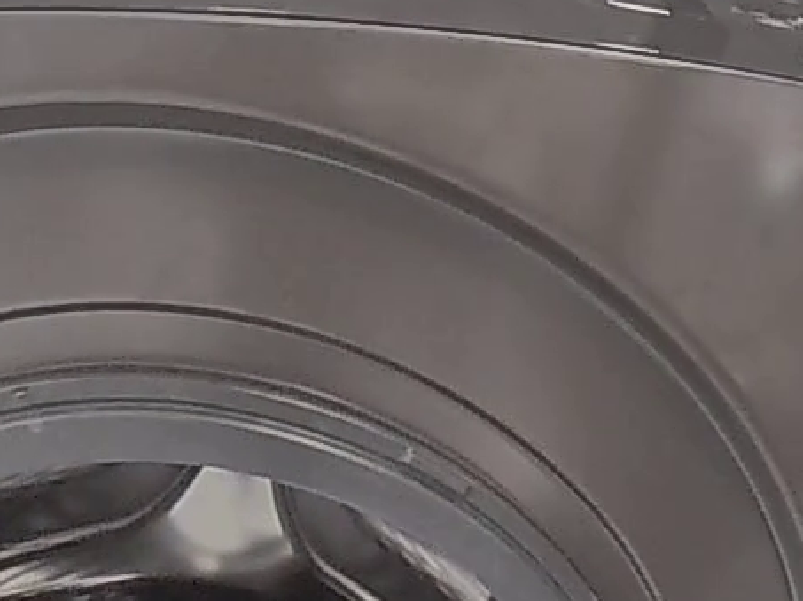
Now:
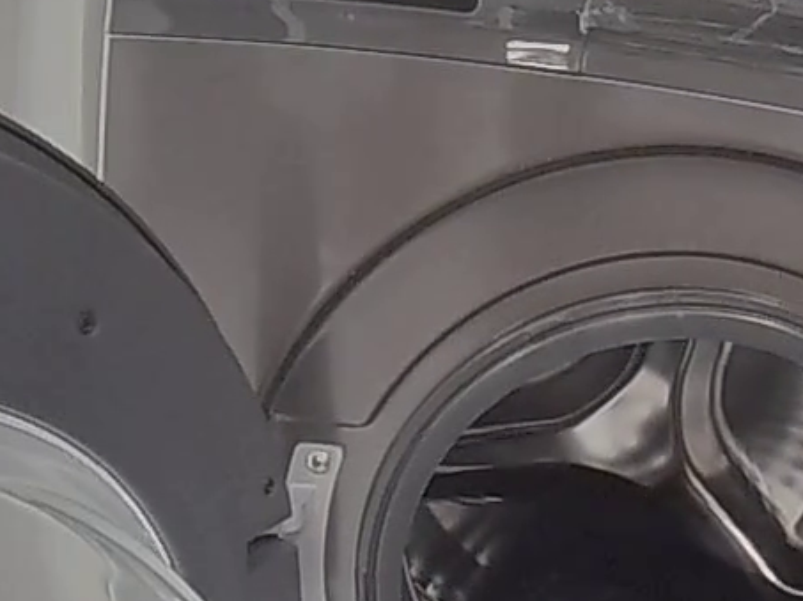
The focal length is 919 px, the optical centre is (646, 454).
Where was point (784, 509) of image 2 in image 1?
[461, 585]
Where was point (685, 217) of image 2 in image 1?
[18, 246]
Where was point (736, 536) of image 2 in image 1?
out of view
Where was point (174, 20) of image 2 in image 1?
out of view
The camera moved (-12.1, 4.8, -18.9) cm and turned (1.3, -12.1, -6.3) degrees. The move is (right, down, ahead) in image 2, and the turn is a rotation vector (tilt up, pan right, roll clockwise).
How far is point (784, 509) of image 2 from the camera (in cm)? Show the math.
Match in image 1: (461, 585)
Lens distortion: small
With the camera's turn undone = (461, 585) rotated by (-1.3, 12.1, 6.3) degrees = (643, 593)
Shift in x = 643 - 784 = -141 px
Pixels from centre = 643 - 646 = -3 px
Depth = (focal length * move right - pixels from centre * move ahead) / shift = (919 * (-12.1) - (-3) * (-18.9)) / (-141) = (-11119.9 - 56.7) / (-141) = -11176.6 / (-141) = 79.3 cm
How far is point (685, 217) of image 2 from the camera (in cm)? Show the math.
Match in image 1: (18, 246)
Lens distortion: too large to triangulate
Depth: about 41.3 cm
